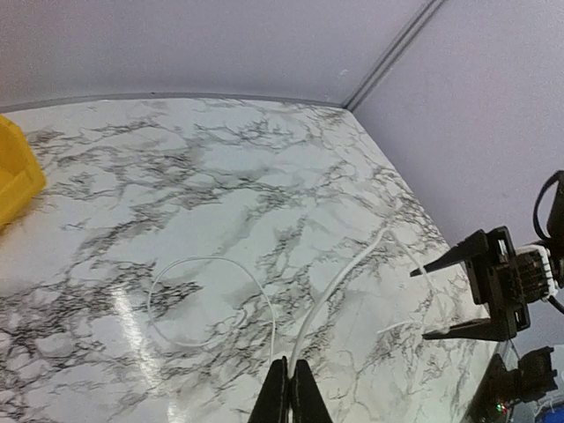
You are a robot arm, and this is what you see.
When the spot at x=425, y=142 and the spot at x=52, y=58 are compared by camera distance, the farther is the spot at x=425, y=142.
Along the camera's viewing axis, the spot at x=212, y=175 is 40 cm out.
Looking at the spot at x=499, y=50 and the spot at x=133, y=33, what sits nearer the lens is the spot at x=133, y=33.
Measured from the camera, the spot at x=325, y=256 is 42 cm away.
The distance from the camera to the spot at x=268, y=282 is 35 cm.
